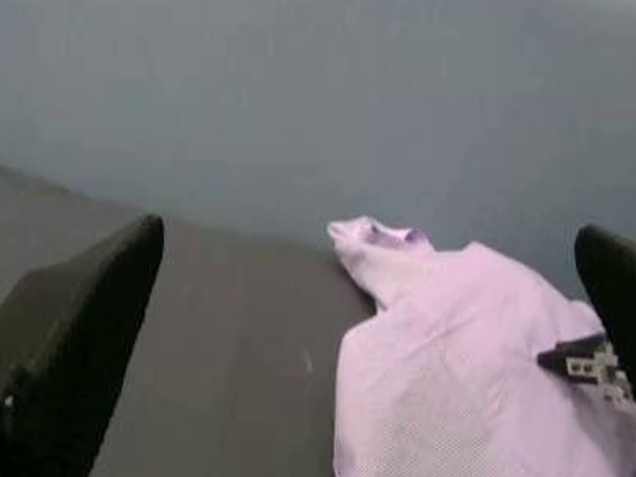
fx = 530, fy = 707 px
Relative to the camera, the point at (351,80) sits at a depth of 28.3 in.
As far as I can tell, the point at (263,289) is 26.1 in from the camera.
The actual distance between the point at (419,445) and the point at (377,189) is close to 15.7 in.
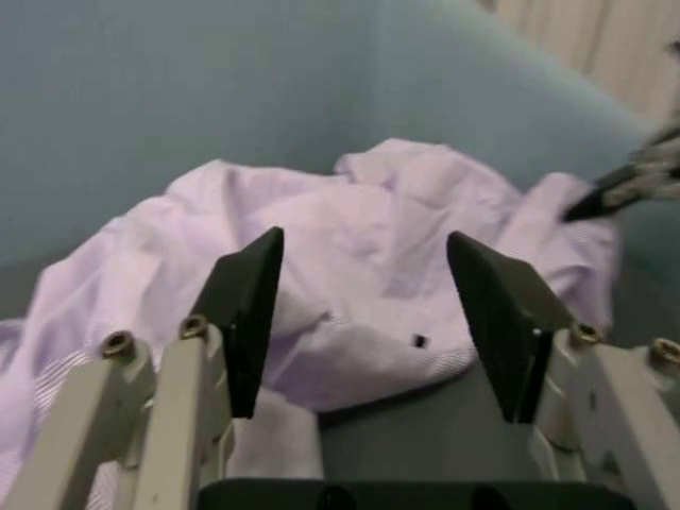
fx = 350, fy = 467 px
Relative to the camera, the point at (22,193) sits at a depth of 19.1 in.
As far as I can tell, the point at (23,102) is 18.1 in from the camera.
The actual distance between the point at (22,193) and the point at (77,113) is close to 4.4 in.
